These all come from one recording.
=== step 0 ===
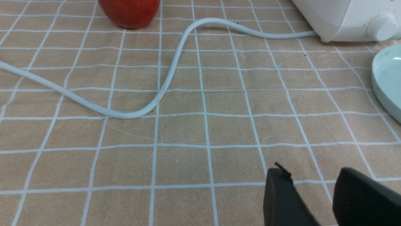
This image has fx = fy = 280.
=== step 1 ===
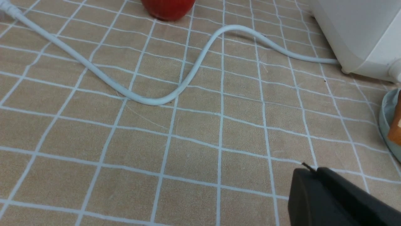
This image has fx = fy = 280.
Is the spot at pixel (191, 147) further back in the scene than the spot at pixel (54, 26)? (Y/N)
N
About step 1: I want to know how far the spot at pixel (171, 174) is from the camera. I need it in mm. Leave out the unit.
228
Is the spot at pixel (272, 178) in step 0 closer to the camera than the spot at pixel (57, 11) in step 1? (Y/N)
Y
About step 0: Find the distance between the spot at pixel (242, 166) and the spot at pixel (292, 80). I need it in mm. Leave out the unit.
146
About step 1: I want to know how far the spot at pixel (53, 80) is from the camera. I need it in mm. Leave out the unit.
259
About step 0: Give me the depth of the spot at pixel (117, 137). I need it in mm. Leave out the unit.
252
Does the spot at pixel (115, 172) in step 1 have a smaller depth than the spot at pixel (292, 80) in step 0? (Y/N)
Y
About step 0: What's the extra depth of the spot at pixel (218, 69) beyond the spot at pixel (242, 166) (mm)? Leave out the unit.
90
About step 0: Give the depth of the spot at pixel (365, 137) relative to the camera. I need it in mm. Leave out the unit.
285
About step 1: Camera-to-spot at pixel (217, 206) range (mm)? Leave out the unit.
220
